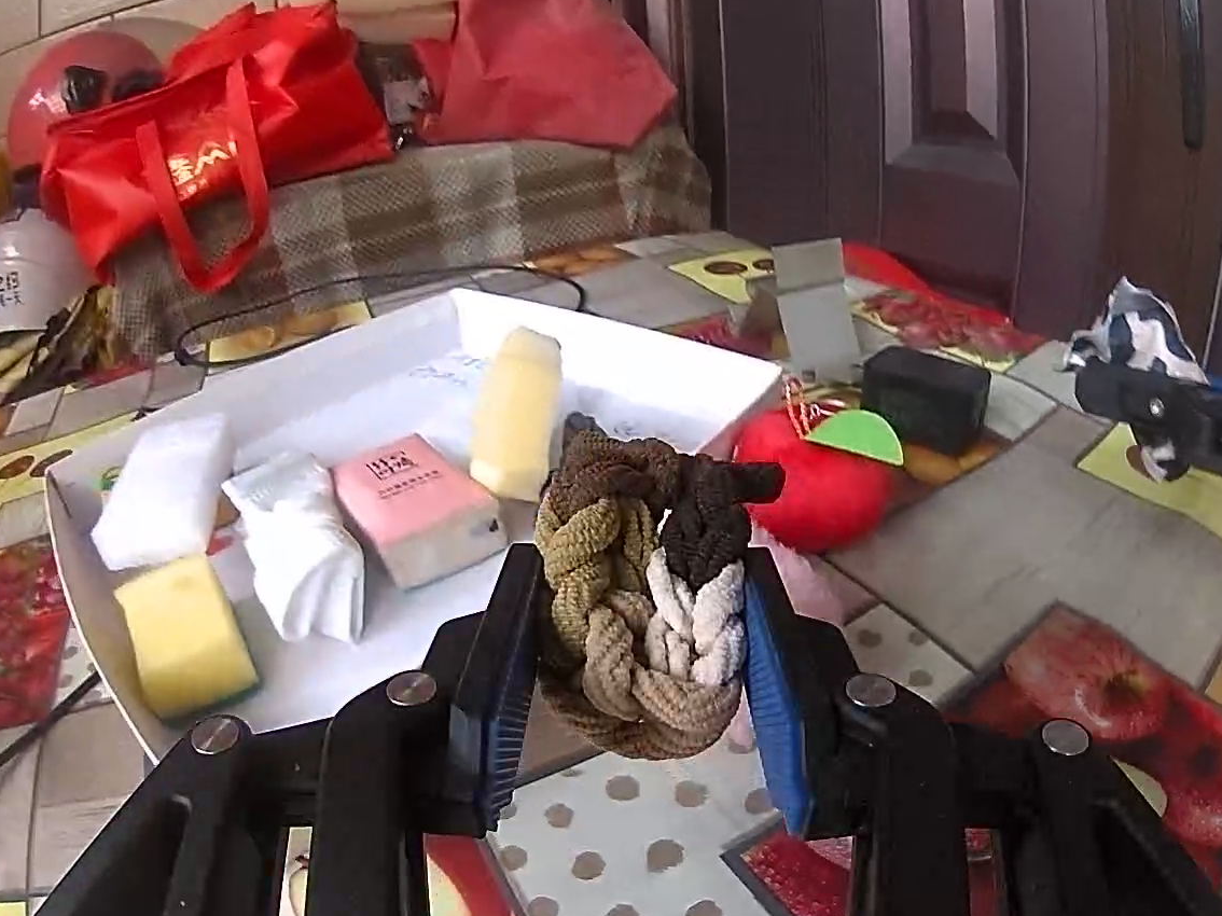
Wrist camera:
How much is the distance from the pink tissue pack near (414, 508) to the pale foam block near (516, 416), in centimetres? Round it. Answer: Looks like 5 centimetres.
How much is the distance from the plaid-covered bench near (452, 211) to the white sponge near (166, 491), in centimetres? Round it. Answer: Looks like 55 centimetres.
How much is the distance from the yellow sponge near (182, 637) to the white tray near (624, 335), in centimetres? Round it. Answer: Looks like 27 centimetres.
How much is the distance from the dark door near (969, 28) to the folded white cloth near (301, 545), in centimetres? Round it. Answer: Looks like 82 centimetres.
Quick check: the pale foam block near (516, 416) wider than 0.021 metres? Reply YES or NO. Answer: YES
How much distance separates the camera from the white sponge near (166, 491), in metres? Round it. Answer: Looks like 0.21 metres.
